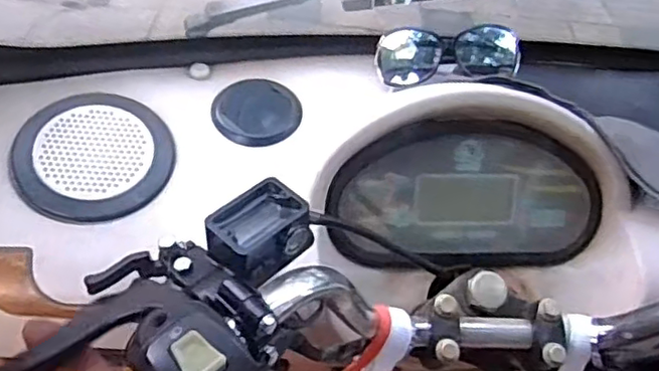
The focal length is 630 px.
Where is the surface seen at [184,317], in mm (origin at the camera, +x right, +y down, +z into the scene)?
(-71, 64, 314)

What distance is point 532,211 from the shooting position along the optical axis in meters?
0.566

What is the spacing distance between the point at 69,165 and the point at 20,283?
0.097 metres

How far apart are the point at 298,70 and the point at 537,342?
324 mm

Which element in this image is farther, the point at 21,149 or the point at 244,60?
the point at 244,60

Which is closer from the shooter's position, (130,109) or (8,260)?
(8,260)

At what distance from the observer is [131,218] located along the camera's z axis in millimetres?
500

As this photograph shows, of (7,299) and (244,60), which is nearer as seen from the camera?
(7,299)

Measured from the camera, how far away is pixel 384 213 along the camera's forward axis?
55.0 centimetres

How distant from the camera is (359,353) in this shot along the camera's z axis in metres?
0.476

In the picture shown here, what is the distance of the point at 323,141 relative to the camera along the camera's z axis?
0.569 metres

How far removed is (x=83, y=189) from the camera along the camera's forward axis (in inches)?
19.71

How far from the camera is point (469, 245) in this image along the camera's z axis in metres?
0.566

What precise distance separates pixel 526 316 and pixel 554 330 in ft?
0.076

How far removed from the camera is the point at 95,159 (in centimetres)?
51.5

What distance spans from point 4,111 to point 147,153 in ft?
0.402

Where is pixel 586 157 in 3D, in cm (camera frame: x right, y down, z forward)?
(22.2, -2.4, 54.0)

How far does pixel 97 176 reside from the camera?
50.7cm

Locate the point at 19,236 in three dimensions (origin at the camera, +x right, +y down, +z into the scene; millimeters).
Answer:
(-233, 38, 479)

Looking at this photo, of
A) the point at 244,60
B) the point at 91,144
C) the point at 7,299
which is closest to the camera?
the point at 7,299

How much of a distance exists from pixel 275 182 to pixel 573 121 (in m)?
0.287

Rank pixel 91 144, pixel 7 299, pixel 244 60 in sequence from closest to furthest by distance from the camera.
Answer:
pixel 7 299
pixel 91 144
pixel 244 60

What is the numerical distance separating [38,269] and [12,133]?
0.407 ft
